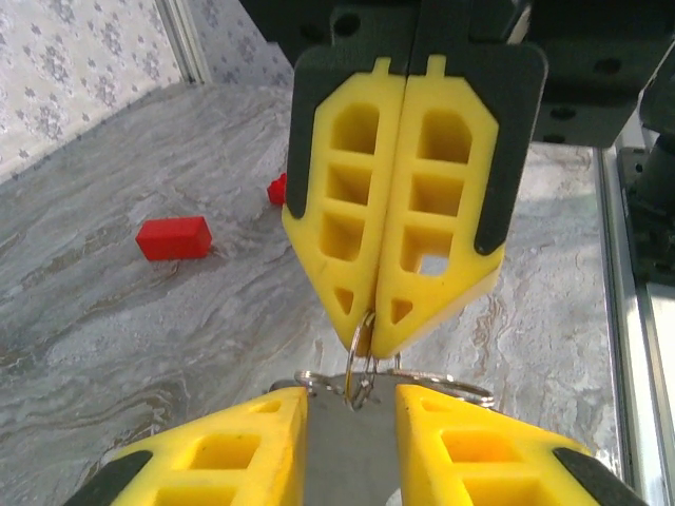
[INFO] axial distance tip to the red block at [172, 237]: 28.2 centimetres
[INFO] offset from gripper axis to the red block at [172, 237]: Left by 16.3 centimetres, down by 8.0 centimetres
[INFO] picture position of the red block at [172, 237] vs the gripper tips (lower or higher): Higher
